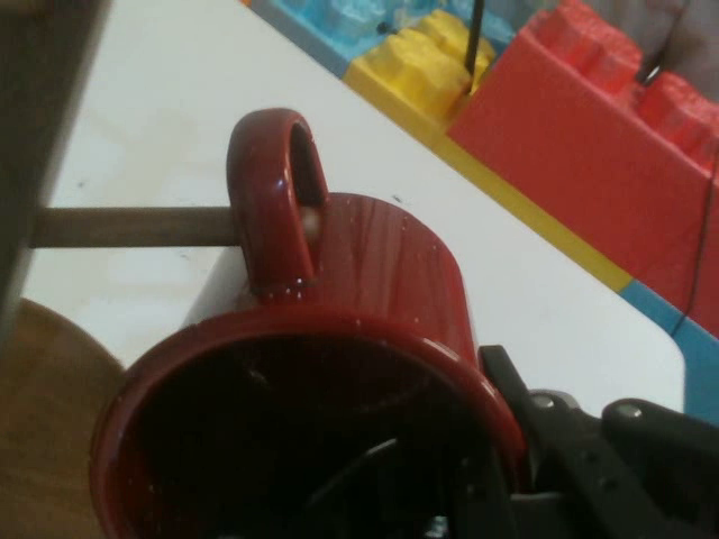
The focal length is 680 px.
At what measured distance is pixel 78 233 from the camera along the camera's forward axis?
0.15 metres

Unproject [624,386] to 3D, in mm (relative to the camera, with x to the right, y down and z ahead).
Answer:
(192, 86, 498)

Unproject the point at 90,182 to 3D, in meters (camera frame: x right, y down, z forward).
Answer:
(-0.147, -0.047, 0.373)

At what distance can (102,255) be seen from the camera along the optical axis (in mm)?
345

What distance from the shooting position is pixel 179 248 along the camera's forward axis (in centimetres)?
37.3

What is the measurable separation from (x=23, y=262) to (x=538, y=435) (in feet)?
0.40

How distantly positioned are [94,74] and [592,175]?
0.64 meters

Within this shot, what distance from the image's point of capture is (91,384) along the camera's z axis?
278 millimetres

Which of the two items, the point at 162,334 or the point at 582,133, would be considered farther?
the point at 582,133

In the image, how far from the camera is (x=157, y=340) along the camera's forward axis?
32.7cm

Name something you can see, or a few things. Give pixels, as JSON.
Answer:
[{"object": "handle", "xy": [275, 191]}, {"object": "mug", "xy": [371, 327]}]

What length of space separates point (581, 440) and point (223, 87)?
1.455 feet

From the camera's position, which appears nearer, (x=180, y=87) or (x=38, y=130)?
(x=38, y=130)

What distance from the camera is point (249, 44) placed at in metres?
0.57

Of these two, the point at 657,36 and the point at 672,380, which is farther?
the point at 657,36

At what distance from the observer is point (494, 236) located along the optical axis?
0.55m

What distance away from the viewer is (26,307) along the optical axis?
0.28 metres

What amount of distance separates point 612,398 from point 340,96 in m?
0.33
